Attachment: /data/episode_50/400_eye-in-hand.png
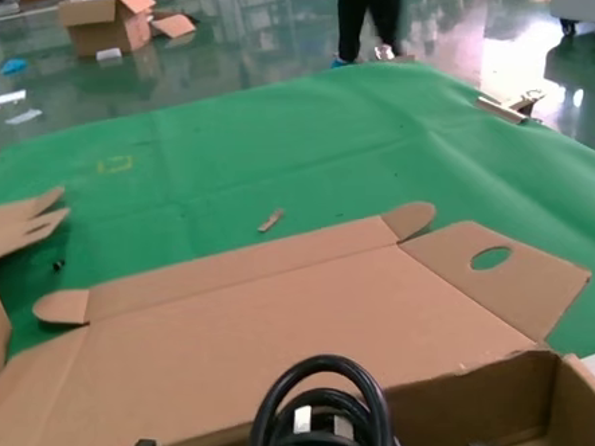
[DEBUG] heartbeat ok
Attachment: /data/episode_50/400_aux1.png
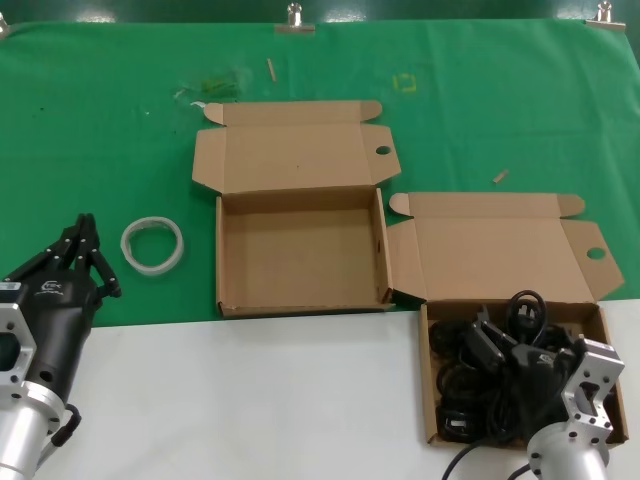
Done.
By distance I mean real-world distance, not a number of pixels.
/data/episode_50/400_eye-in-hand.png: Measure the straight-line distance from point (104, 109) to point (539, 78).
About 2.394m.
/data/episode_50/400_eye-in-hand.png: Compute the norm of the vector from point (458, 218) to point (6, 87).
About 4.048m.
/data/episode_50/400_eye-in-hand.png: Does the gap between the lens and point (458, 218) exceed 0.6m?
No.
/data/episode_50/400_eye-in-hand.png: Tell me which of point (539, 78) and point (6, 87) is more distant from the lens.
Point (6, 87).
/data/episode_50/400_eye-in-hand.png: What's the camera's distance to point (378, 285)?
About 0.328m.
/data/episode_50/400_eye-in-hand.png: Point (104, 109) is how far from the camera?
About 3.084m.
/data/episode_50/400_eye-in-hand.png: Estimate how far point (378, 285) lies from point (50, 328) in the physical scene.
About 0.233m.
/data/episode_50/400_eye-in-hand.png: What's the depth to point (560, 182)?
About 0.449m.
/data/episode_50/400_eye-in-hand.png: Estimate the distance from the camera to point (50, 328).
About 0.368m.
